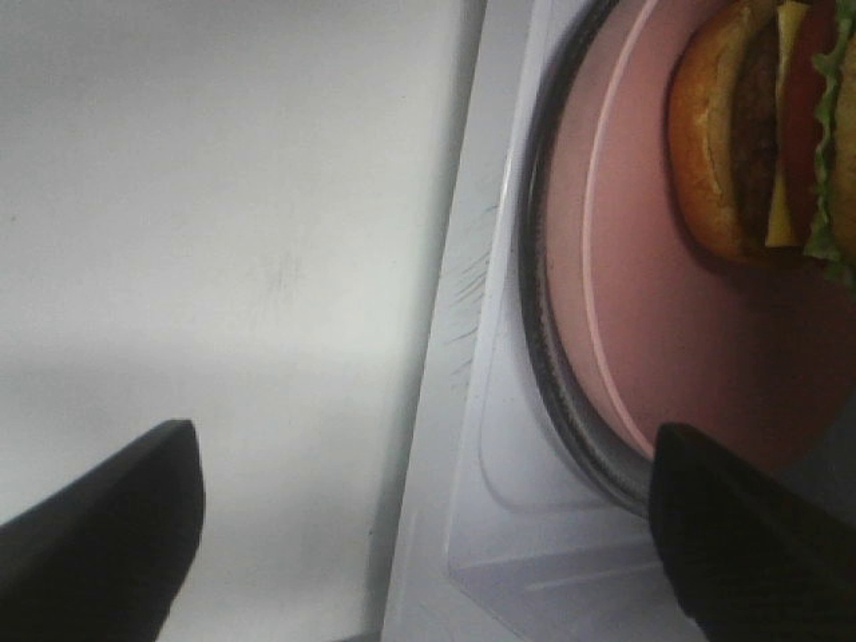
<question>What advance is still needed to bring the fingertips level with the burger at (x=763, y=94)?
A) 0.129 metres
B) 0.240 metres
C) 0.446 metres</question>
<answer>A) 0.129 metres</answer>
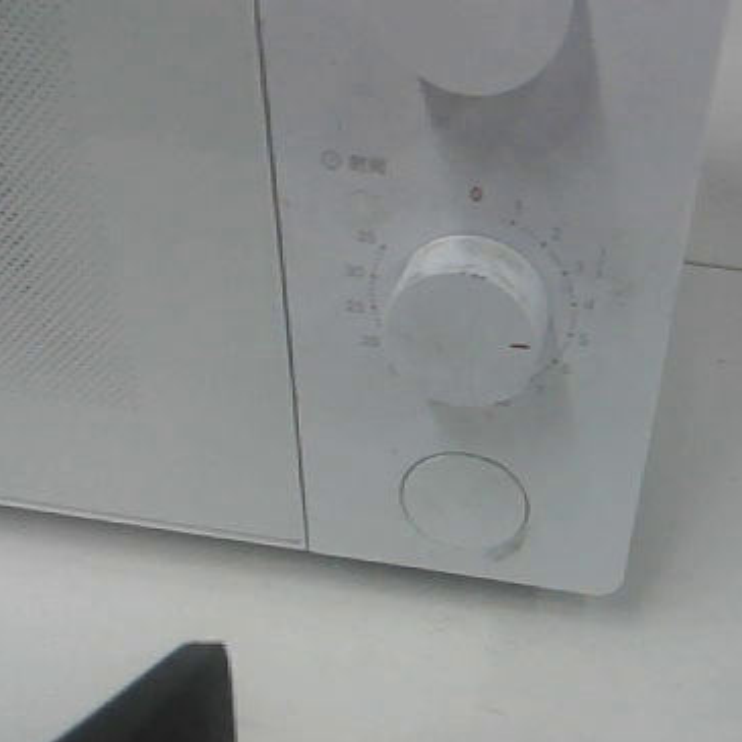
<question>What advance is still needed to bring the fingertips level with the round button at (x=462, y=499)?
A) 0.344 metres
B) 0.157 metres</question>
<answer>B) 0.157 metres</answer>
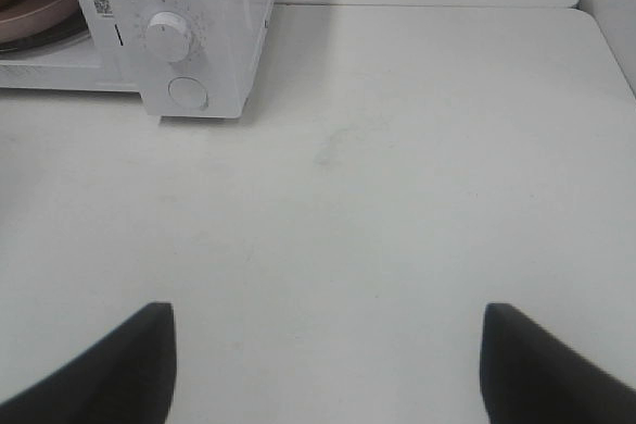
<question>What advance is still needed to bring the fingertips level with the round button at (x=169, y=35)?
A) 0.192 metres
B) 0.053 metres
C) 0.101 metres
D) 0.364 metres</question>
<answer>D) 0.364 metres</answer>
